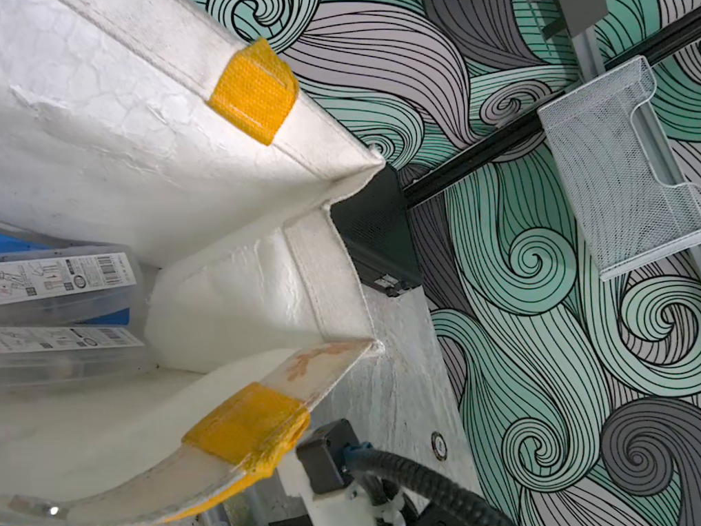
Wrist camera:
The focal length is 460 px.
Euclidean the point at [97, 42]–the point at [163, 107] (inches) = 1.3
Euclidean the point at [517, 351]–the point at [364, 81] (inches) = 19.1
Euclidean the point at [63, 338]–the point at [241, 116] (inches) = 6.4
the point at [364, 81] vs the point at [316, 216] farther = point at [364, 81]
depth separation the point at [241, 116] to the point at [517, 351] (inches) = 21.7
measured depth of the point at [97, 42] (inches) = 7.9
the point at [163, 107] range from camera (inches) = 8.8
